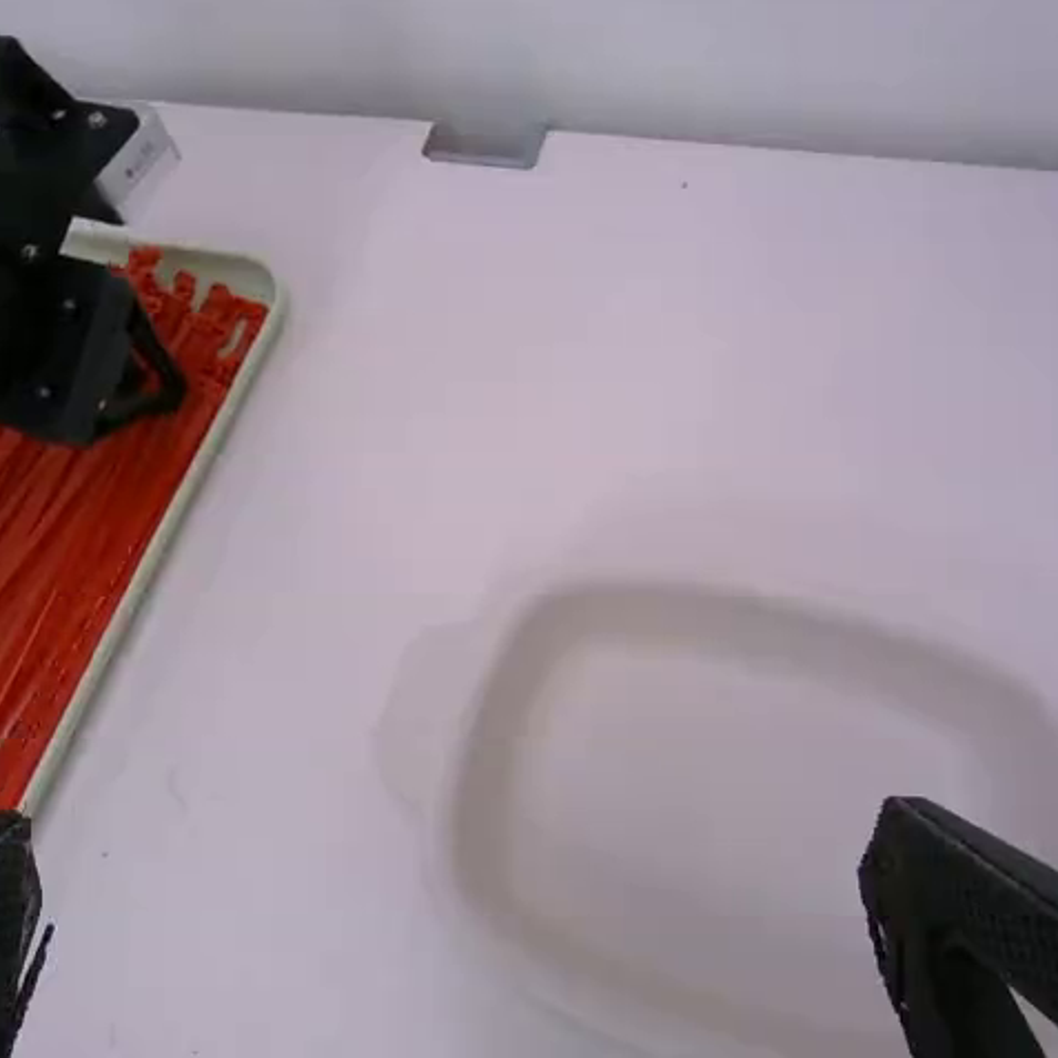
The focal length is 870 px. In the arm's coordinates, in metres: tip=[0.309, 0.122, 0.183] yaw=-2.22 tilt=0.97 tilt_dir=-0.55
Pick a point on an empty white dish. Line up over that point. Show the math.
Empty white dish: at (781, 637)
Where the gripper would land: (551, 956)
Gap right in the picture ≈ 0.087 m
Gap up in the picture ≈ 0.101 m
Picture right, in the arm's axes = (cos(yaw), sin(yaw)) = (cos(-2.22), sin(-2.22)) = (-0.605, -0.797)
Picture up, in the arm's axes = (-sin(yaw), cos(yaw)) = (0.797, -0.605)
Move = gap right × picture right + gap up × picture up = 0.087 × (-0.605, -0.797) + 0.101 × (0.797, -0.605) = (0.028, -0.130) m
Target = tip + move = (0.309, 0.122) + (0.028, -0.130) = (0.337, -0.008) m
Length of the move = √(0.028² + (-0.130)²) = 0.133 m
Lined up to begin with (within 0.02 m)? 0.133 ≥ 0.02, so no
